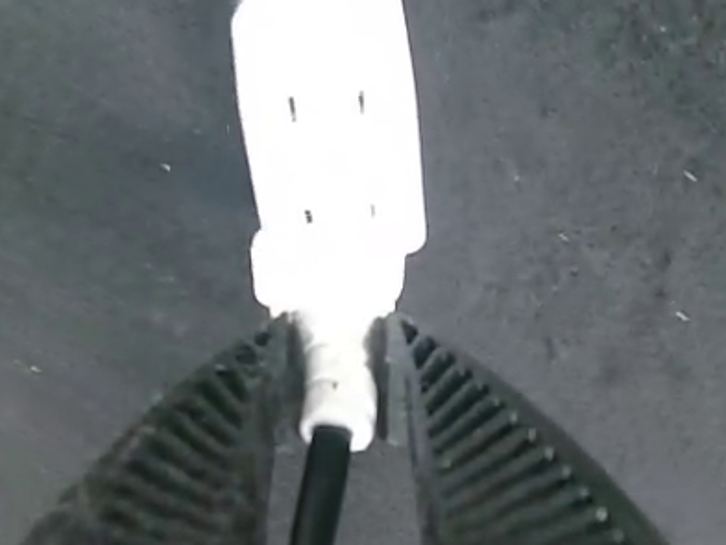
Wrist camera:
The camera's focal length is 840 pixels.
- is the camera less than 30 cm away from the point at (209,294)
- yes
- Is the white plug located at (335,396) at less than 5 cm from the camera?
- no
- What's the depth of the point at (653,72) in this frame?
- 15.8 cm
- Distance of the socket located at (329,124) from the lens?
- 14.3 cm
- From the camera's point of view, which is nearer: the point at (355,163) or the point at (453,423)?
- the point at (453,423)
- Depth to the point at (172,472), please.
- 9.9 cm
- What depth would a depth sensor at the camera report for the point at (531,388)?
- 20.4 cm
